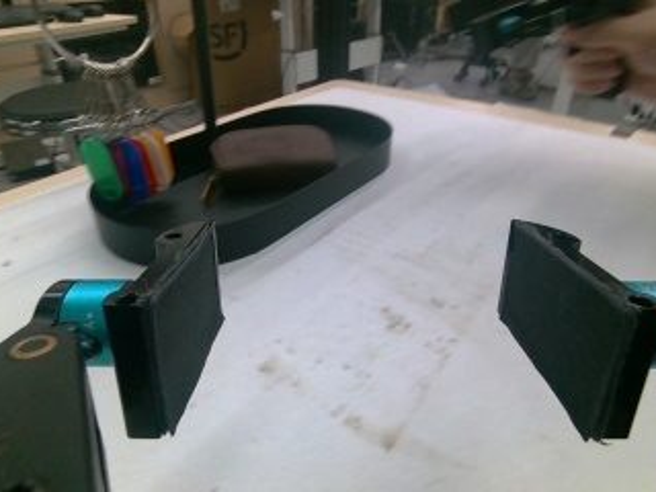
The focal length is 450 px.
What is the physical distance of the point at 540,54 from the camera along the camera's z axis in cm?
295.0

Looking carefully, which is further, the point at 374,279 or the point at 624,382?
the point at 374,279

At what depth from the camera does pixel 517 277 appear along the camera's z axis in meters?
0.107

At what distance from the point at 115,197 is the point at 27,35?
3.983 ft

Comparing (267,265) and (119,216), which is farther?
(119,216)

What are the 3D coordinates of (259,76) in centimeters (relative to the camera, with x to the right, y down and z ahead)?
(-40.7, -99.9, 261.9)

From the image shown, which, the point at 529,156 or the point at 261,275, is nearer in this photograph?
the point at 261,275

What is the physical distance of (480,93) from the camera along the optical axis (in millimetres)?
2894

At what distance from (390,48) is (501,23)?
3.641 meters

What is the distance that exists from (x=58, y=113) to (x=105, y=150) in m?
0.838

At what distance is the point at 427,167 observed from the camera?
431mm

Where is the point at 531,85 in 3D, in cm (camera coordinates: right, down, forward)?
(135.3, -106.9, 295.8)

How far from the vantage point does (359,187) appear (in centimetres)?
39.3

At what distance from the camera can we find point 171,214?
1.150ft

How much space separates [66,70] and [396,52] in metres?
2.694

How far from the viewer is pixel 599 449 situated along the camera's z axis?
0.615ft

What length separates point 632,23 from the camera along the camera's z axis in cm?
30.9
